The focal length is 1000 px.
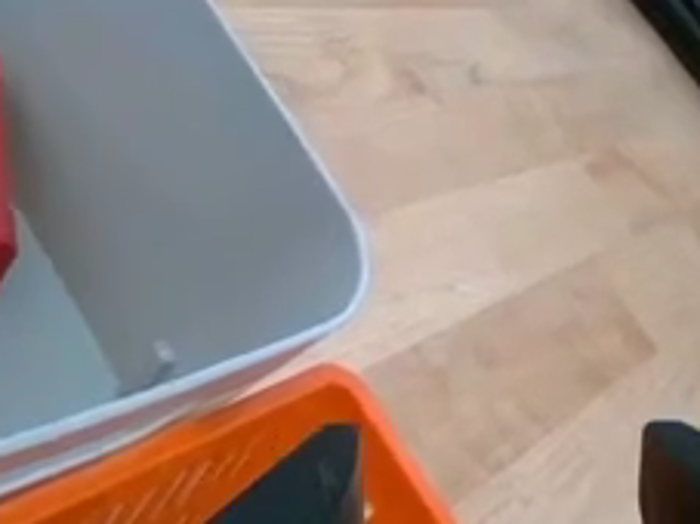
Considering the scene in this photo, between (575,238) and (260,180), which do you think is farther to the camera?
(575,238)

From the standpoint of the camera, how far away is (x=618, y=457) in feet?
1.147

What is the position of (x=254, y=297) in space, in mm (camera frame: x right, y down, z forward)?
(-20, 8, 210)

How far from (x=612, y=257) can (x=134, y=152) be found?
26.5 centimetres

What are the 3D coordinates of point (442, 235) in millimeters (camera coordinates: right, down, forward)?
(34, -9, 365)

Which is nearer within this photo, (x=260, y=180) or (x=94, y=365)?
(x=260, y=180)

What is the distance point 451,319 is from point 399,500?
143 millimetres

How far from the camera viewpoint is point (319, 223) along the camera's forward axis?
197 millimetres

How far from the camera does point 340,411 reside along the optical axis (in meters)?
0.203

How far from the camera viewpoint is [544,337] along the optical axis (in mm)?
365

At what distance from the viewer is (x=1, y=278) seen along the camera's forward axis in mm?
239

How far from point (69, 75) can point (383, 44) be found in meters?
0.207

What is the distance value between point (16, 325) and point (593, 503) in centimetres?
19.3

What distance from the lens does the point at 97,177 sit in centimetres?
23.6

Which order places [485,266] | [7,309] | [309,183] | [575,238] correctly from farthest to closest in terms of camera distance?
[575,238] > [485,266] > [7,309] > [309,183]

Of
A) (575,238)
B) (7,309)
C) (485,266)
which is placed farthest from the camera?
(575,238)

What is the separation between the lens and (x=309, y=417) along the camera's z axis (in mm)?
202

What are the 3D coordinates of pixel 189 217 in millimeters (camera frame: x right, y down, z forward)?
(-34, -10, 220)

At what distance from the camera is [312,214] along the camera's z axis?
0.649 ft

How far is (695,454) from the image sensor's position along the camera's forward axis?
0.092 metres

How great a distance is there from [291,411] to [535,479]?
14.3cm

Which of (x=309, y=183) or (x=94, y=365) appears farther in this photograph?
(x=94, y=365)
